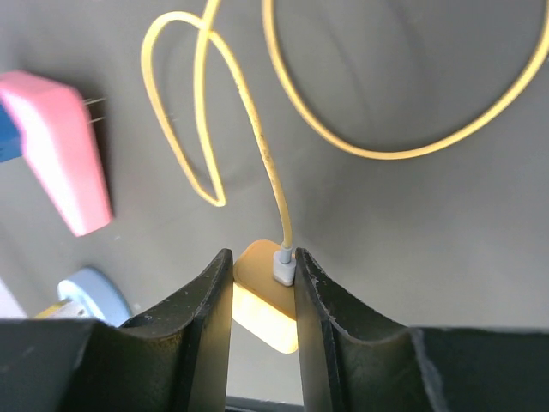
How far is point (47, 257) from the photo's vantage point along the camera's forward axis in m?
0.477

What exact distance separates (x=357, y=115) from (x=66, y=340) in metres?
0.141

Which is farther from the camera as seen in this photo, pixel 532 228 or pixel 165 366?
pixel 532 228

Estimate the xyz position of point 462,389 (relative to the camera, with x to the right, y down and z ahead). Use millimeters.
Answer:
(17, 17, 31)

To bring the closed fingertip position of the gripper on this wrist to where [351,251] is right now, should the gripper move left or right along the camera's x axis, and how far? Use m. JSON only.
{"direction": "right", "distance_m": 0.045}

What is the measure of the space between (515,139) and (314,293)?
9.5cm

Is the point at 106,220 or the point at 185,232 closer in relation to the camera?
the point at 185,232

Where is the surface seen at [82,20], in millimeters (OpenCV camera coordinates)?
(-130, -128, 225)

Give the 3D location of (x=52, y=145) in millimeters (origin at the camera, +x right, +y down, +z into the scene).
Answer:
(-150, -43, 225)

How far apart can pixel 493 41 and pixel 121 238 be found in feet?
1.047

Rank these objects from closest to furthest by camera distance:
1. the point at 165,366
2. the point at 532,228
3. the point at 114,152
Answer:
1. the point at 165,366
2. the point at 532,228
3. the point at 114,152

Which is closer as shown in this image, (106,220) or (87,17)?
(87,17)

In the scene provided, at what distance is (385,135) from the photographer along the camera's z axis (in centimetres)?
14.6

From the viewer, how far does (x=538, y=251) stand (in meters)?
0.132

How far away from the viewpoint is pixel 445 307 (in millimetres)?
165

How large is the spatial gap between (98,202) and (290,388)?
0.221 meters

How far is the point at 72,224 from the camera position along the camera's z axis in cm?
29.5

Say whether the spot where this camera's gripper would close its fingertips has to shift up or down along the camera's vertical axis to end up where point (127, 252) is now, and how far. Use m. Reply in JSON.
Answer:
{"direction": "down", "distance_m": 0.023}

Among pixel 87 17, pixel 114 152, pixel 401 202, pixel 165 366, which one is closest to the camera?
pixel 165 366

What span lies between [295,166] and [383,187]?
0.154 ft

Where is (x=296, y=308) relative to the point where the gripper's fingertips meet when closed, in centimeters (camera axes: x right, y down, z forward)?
(1.2, 1.8, -2.0)

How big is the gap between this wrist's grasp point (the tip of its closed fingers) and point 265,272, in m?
0.008

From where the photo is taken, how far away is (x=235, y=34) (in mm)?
166

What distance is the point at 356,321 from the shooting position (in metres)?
0.074

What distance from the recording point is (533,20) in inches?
4.17

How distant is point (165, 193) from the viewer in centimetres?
25.4

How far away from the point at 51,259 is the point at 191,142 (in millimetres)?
381
